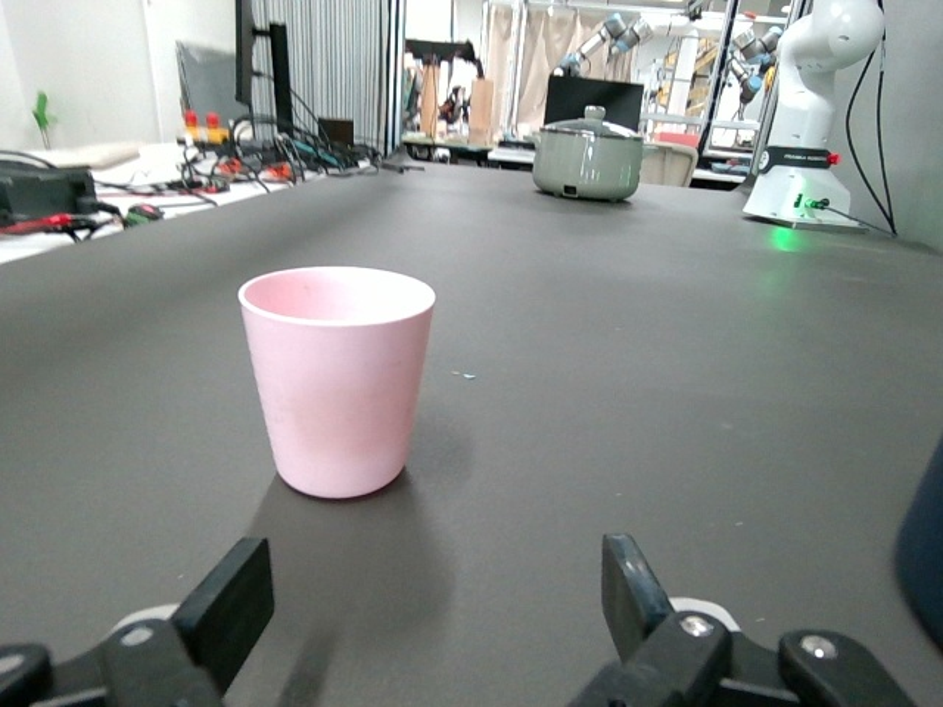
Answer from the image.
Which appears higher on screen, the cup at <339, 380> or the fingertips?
The cup at <339, 380>
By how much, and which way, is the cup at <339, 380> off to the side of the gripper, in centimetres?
Left 3.9 cm
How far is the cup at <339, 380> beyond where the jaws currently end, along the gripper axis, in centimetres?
4.7 cm
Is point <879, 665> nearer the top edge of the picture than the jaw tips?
No
